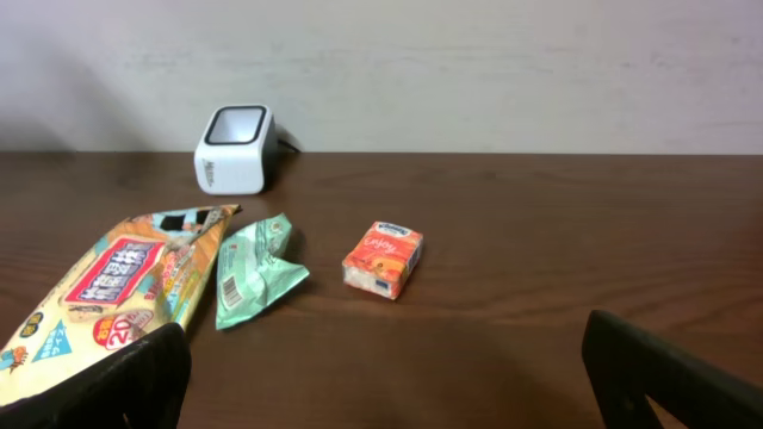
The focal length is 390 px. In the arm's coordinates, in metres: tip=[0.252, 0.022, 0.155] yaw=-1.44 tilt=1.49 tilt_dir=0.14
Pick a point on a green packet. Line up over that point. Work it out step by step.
Green packet: at (258, 275)
Going straight down, the gripper lands: below the picture
Offset right in the picture ≈ -0.102 m
Offset up in the picture ≈ 0.180 m
Picture right, in the arm's axes = (cos(yaw), sin(yaw)) = (cos(-1.44), sin(-1.44)) = (0.130, -0.991)
Picture up, in the arm's axes = (-sin(yaw), cos(yaw)) = (0.991, 0.130)
Move = offset right · picture right + offset up · picture up = -0.102 · (0.130, -0.991) + 0.180 · (0.991, 0.130) = (0.165, 0.124) m
New position = tip + move = (0.252, 0.022) + (0.165, 0.124) = (0.417, 0.146) m
Length of the move = √(0.165² + 0.124²) = 0.206 m
Lined up before the move (within 0.02 m)? 0.206 ≥ 0.02, so no
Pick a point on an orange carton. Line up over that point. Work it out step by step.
Orange carton: at (379, 262)
Going straight down, the gripper lands: below the picture
Offset right in the picture ≈ -0.005 m
Offset up in the picture ≈ 0.202 m
Picture right, in the arm's axes = (cos(yaw), sin(yaw)) = (cos(-1.44), sin(-1.44)) = (0.130, -0.991)
Picture up, in the arm's axes = (-sin(yaw), cos(yaw)) = (0.991, 0.130)
Move = offset right · picture right + offset up · picture up = -0.005 · (0.130, -0.991) + 0.202 · (0.991, 0.130) = (0.200, 0.031) m
New position = tip + move = (0.252, 0.022) + (0.200, 0.031) = (0.452, 0.053) m
Length of the move = √(0.200² + 0.031²) = 0.202 m
Lined up before the move (within 0.02 m)? 0.202 ≥ 0.02, so no
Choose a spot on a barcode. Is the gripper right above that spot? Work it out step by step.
Barcode: at (231, 297)
Going straight down, the gripper lands: below the picture
Offset right in the picture ≈ -0.123 m
Offset up in the picture ≈ 0.169 m
Picture right, in the arm's axes = (cos(yaw), sin(yaw)) = (cos(-1.44), sin(-1.44)) = (0.130, -0.991)
Picture up, in the arm's axes = (-sin(yaw), cos(yaw)) = (0.991, 0.130)
Move = offset right · picture right + offset up · picture up = -0.123 · (0.130, -0.991) + 0.169 · (0.991, 0.130) = (0.151, 0.144) m
New position = tip + move = (0.252, 0.022) + (0.151, 0.144) = (0.403, 0.166) m
Length of the move = √(0.151² + 0.144²) = 0.209 m
Lined up (within 0.02 m)? 0.209 ≥ 0.02, so no
